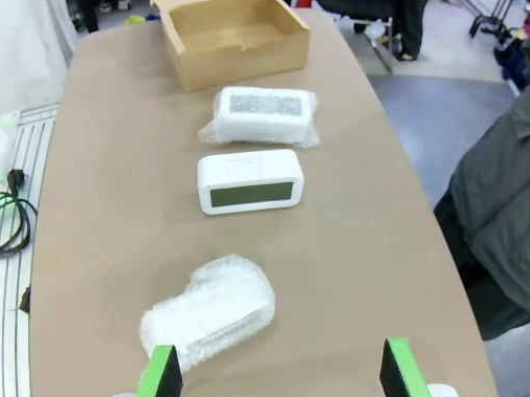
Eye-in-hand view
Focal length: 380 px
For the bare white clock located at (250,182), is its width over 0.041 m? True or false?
true
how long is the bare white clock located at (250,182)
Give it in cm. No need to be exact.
13
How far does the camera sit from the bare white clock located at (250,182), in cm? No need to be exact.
47
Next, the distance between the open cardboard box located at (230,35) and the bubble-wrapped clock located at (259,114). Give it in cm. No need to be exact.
32
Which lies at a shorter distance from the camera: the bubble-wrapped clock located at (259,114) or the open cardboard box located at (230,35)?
bubble-wrapped clock
